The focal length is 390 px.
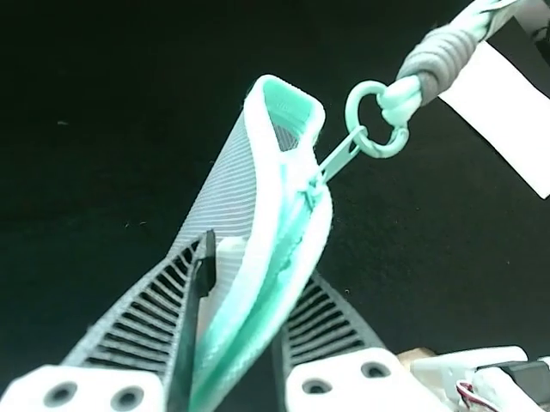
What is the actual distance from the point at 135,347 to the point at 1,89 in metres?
0.385

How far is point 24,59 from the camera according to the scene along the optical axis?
1.215 ft

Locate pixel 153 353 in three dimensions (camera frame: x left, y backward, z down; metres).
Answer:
(0.026, -0.085, 0.032)

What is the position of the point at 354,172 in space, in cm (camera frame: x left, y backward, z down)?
(-8.1, -39.5, -3.5)

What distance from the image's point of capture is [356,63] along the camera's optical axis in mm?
468

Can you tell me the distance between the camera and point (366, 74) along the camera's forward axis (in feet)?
1.489

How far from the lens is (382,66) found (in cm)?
45.0

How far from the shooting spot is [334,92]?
46.0 cm

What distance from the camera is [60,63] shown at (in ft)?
1.259

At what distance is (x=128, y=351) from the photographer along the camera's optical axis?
8.4 centimetres

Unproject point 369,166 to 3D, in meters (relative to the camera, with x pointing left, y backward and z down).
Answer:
(-0.096, -0.395, -0.040)

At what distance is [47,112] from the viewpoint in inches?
14.86

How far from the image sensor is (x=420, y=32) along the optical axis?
1.492 feet
